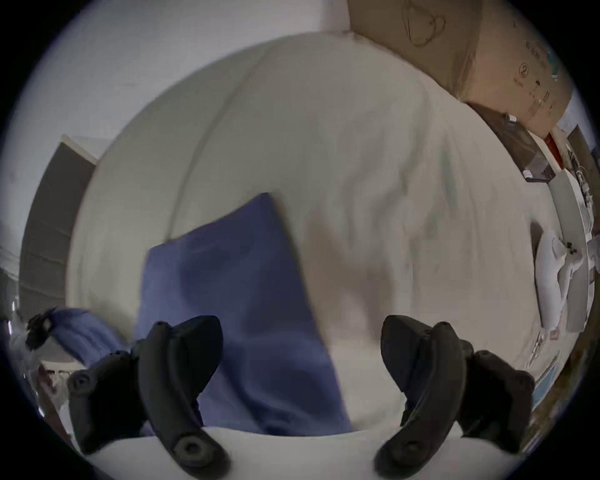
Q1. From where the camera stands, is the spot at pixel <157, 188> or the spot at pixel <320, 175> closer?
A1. The spot at pixel <320, 175>.

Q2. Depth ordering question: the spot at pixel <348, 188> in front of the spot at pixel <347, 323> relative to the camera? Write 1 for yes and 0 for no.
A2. 0

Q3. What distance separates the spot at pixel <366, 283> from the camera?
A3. 10.2 centimeters.

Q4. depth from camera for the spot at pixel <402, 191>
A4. 11.4 centimeters.

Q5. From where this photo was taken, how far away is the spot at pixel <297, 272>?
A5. 11.3 centimeters.

